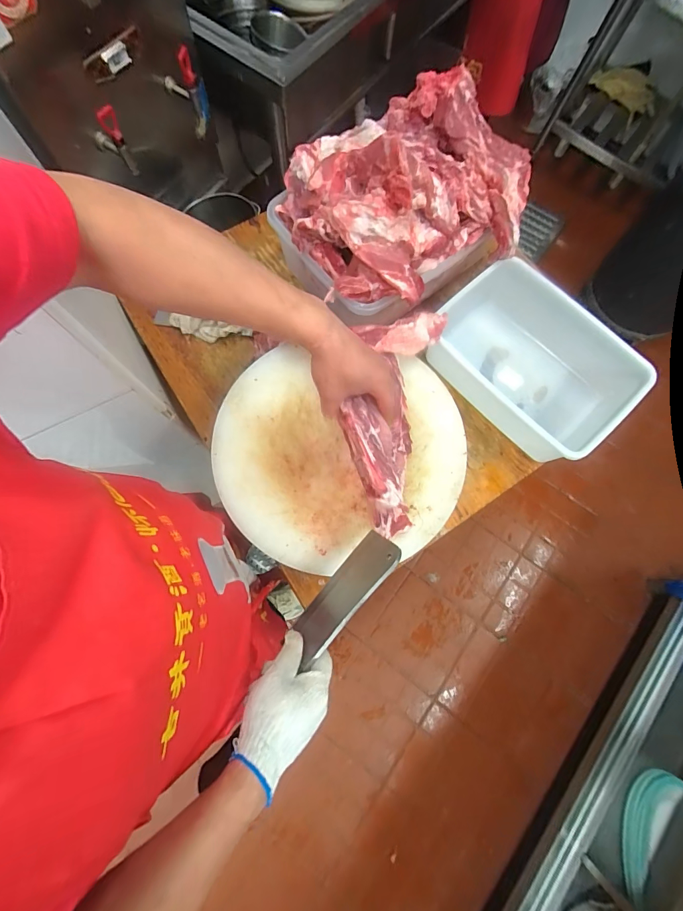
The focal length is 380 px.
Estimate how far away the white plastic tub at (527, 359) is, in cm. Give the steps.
Edges: (457, 292), (613, 430)
True size ≈ 39.6 cm
Apparent size = √((613 - 457)² + (430 - 292)²) = 208 px
Distance = focal length · true size / apparent size = 380 · 39.6 / 208 = 72.3 cm
